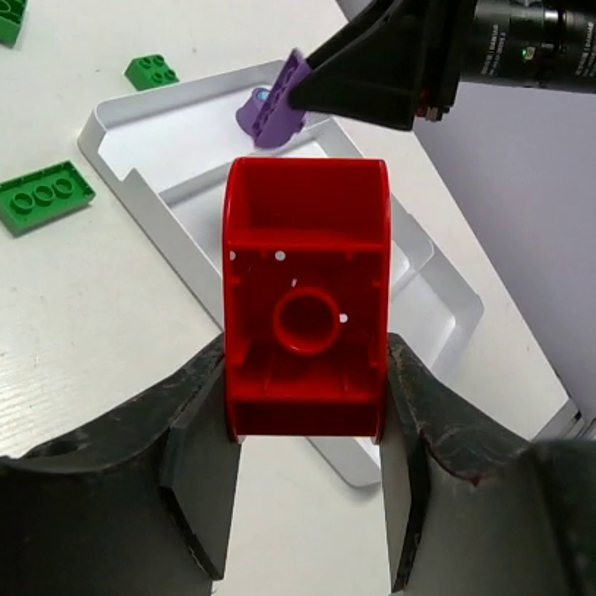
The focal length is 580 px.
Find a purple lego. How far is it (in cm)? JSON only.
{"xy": [277, 122], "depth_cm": 36.4}
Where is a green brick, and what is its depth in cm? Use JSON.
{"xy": [37, 198], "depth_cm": 38.6}
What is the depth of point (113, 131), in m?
0.463
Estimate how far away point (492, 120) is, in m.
0.792
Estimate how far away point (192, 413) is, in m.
0.092
